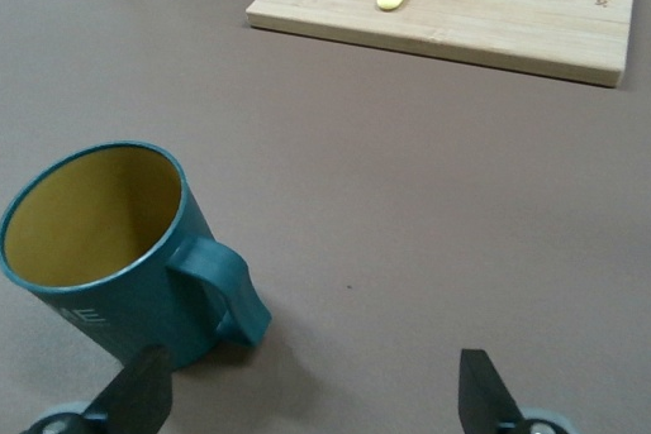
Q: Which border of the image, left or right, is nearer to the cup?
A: left
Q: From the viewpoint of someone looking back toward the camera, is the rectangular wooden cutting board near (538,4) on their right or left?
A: left
